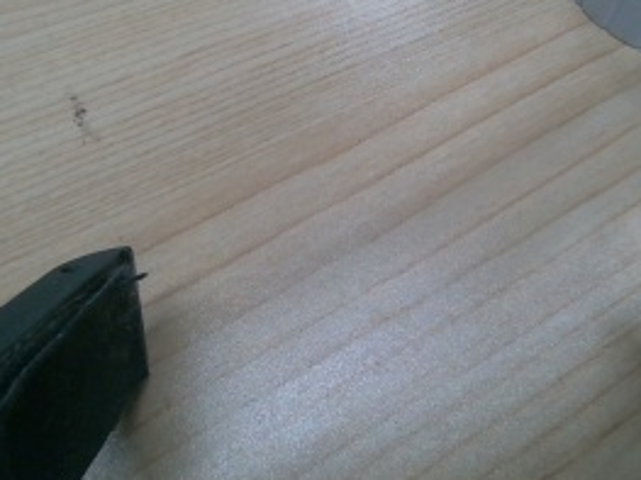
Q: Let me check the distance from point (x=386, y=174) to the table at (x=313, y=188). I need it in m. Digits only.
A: 0.016
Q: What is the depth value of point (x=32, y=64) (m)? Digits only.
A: 0.132
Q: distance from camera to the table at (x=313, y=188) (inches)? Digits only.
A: 4.4
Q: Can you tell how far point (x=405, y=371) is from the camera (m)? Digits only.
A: 0.094
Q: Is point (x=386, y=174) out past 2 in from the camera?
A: yes
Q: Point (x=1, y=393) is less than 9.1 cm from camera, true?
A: yes
